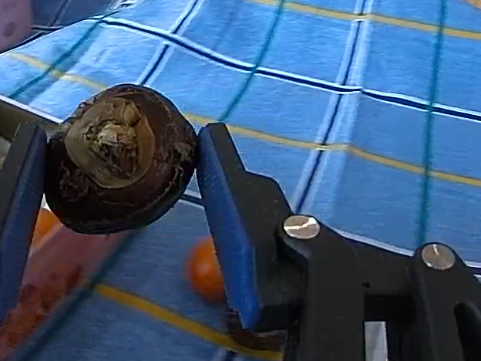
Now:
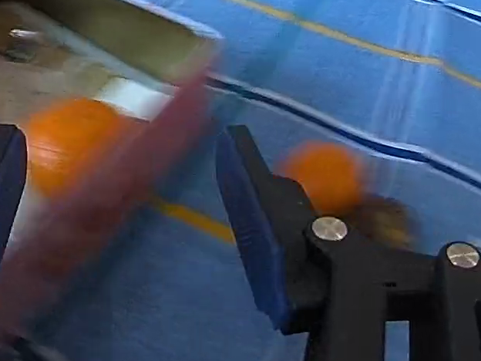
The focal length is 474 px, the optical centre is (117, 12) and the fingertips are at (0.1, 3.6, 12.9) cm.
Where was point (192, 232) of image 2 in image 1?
[122, 307]
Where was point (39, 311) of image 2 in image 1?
out of view
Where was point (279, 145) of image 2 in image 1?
[196, 234]
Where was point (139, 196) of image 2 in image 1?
[77, 281]
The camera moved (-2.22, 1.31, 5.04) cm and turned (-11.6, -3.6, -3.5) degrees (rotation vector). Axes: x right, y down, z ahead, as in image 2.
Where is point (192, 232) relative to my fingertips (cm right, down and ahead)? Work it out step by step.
Same point in image 1: (122, 307)
Lens distortion: too large to triangulate
Depth ≈ 16.7 cm
Right of the camera ≈ 2.9 cm
Down from the camera ≈ 8.5 cm
From the fingertips = (right, down, depth) - fingertips = (2.9, 8.5, 16.7) - (0.1, 3.6, 12.9) = (2.8, 4.9, 3.8) cm
Would the fingertips close on that exact spot? no
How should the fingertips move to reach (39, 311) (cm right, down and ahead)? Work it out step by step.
Same point in image 1: out of view, so can't triangulate
Depth ≈ 14.1 cm
Right of the camera ≈ -2.7 cm
Down from the camera ≈ 10.5 cm
From the fingertips = (right, down, depth) - fingertips = (-2.7, 10.5, 14.1) - (0.1, 3.6, 12.9) = (-2.8, 6.9, 1.2) cm
Would the fingertips close on that exact spot? no
